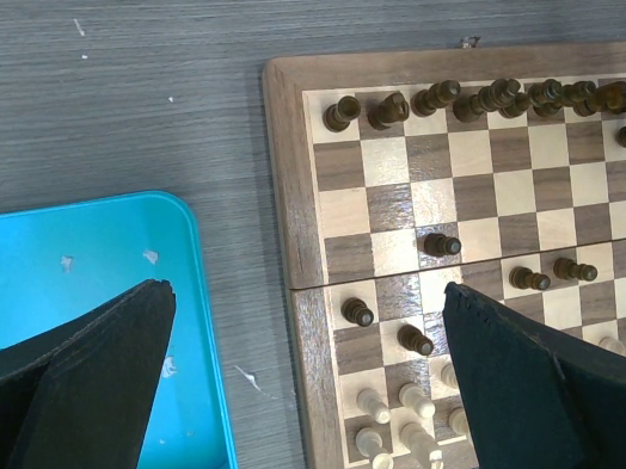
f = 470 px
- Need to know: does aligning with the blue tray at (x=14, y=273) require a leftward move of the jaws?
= Yes.
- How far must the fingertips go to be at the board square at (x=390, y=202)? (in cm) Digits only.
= 16.5
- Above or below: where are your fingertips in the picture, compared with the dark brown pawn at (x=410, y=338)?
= Above.
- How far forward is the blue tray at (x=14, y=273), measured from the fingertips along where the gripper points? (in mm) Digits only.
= 78
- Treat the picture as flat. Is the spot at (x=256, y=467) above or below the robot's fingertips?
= Below.
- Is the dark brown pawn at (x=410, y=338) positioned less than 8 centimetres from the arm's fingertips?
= No.
